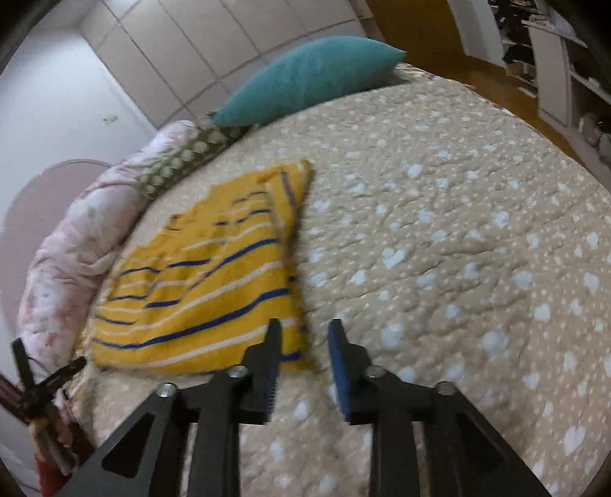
If I'm looking through this camera, how far away is pixel column 424, row 390 (inches)? Number only. -> 2.5
If I'm looking through this camera, how far away is pixel column 138, row 136 (inches)? Number only. -> 68.4
If I'm looking through this camera, how far away is pixel column 447, row 212 (inches)? Number only. -> 6.5
If I'm looking through this camera, how far away is pixel column 374, row 411 (inches)? Number only. -> 2.3
If I'm looking through this camera, how far away is pixel column 439, row 305 (inches)? Number only. -> 5.0
If I'm looking through this camera, how far away is pixel column 183, row 155 (inches)? Number only. -> 22.0
What's the spatial distance between pixel column 447, row 212 and pixel column 374, row 411 (inches)? Number only. -> 6.3
Guess how far pixel column 232, row 343 is from the lens. I need it in inches. Number only. -> 6.5
